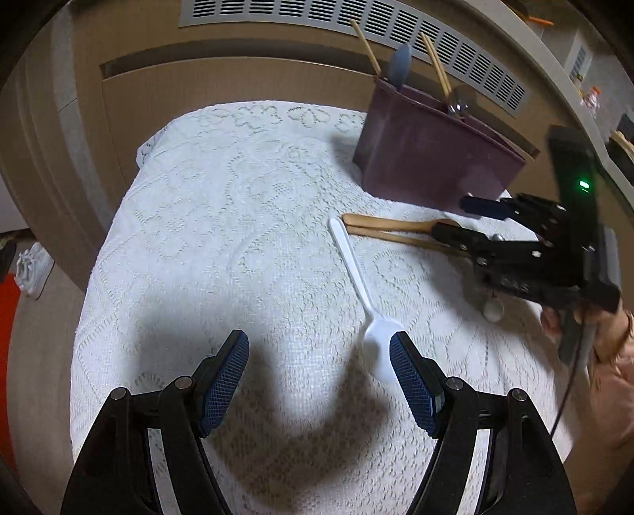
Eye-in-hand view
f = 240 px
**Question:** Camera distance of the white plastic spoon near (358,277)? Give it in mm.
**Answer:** approximately 175 mm

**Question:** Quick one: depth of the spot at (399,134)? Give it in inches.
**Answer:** approximately 6.9 in

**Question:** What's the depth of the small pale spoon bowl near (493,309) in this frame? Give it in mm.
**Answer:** approximately 178 mm

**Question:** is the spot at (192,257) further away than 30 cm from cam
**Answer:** no

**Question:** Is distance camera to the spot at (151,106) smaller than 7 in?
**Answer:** no

